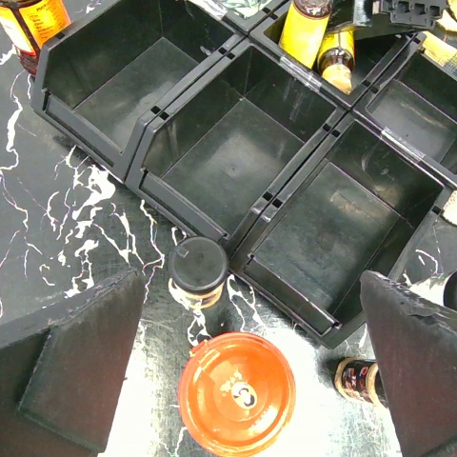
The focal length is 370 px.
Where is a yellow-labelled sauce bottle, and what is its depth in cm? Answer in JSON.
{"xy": [307, 18], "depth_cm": 33.3}
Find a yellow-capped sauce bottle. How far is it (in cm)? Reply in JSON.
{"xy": [30, 21], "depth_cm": 32.1}
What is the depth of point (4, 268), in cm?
33.4
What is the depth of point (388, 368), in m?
0.12
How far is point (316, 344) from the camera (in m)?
0.35
